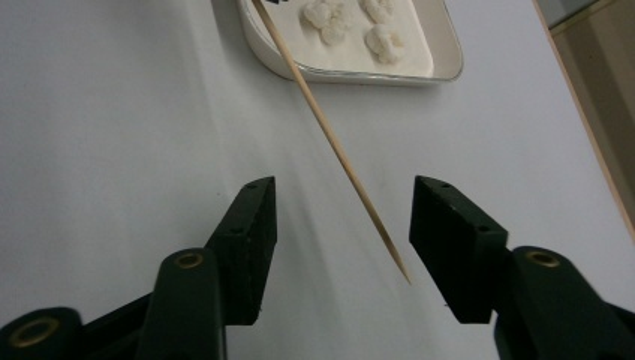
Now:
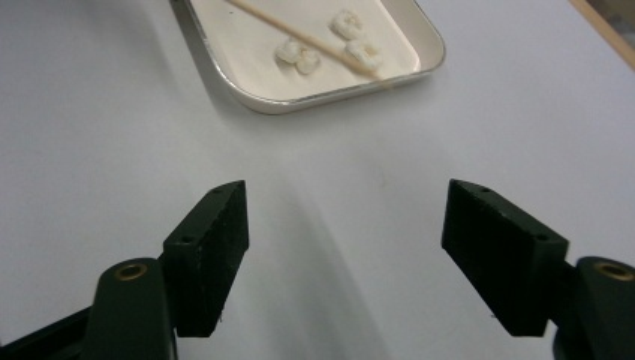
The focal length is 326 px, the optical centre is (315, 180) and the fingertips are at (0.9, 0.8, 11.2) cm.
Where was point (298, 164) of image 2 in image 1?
[304, 142]
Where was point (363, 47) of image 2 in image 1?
[389, 35]
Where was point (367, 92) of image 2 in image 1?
[383, 83]
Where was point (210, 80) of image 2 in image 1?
[224, 14]
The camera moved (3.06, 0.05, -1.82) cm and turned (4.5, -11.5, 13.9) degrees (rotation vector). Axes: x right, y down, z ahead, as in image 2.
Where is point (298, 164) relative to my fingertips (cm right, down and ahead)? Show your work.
Same point in image 1: (304, 142)
Lens distortion: small
With the camera's turn undone = (304, 142) rotated by (-4.5, 11.5, -13.9) degrees = (363, 163)
Parallax in x = 363 - 298 = 65 px
Pixels from centre = 363 - 315 = 48 px
Depth = (focal length × move right - pixels from centre × move ahead) / parallax = (326 × 3.06 - 48 × (-1.82)) / 65 = (997.56 - (-87.36)) / 65 = 1084.92 / 65 = 16.7 cm
Right of the camera = (x - centre x) × depth / focal length = (298 - 315) × 16.7 / 326 = -0.9 cm
Down from the camera = (y - centre y) × depth / focal length = (164 - 180) × 16.7 / 326 = -0.8 cm
Offset = (right, down, depth) - fingertips = (-0.9, -0.8, 16.7) - (0.9, 0.8, 11.2) = (-1.8, -1.6, 5.5) cm
Would closing now pinch that exact spot? no
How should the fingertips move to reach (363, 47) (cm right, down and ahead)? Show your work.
Same point in image 1: (389, 35)
Lens distortion: small
With the camera's turn undone = (389, 35) rotated by (-4.5, 11.5, -13.9) degrees = (421, 36)
Parallax in x = 421 - 363 = 58 px
Pixels from centre = 421 - 315 = 106 px
Depth = (focal length × move right - pixels from centre × move ahead) / parallax = (326 × 3.06 - 106 × (-1.82)) / 58 = (997.56 - (-192.92)) / 58 = 1190.48 / 58 = 20.5 cm
Right of the camera = (x - centre x) × depth / focal length = (363 - 315) × 20.5 / 326 = 3.0 cm
Down from the camera = (y - centre y) × depth / focal length = (47 - 180) × 20.5 / 326 = -8.4 cm
Offset = (right, down, depth) - fingertips = (3.0, -8.4, 20.5) - (0.9, 0.8, 11.2) = (2.1, -9.2, 9.3) cm
Would closing now pinch that exact spot? no
